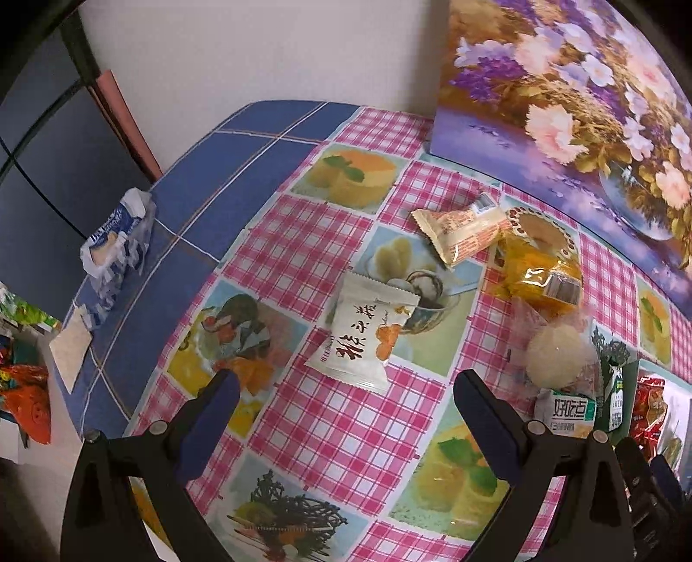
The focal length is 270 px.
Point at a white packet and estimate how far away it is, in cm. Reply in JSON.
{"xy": [371, 314], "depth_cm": 20.7}
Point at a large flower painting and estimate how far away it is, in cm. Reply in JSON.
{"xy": [522, 123], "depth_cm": 20.9}
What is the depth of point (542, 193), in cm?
25.3
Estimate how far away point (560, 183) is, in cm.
22.8
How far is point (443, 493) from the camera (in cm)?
15.5
